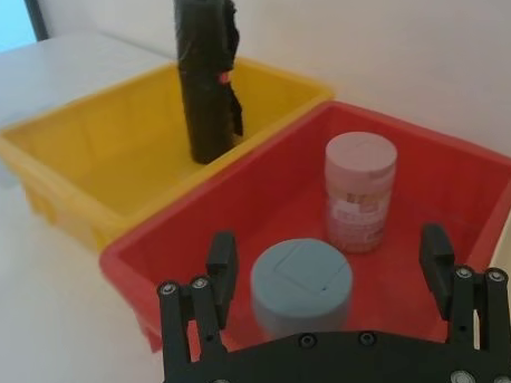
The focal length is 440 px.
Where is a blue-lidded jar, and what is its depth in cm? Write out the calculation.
Location: (301, 283)
Endpoints: (252, 292), (351, 280)
Size in the image = √((351 − 252)² + (292 − 280)²) = 100 px
Real size ≈ 4.7 cm
Distance from the camera = focal length × real size ÷ size in the image = 440 × 4.7 ÷ 100 = 20.7 cm
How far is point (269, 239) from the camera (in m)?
0.349
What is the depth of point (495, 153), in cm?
33.4
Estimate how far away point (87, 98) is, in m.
0.393
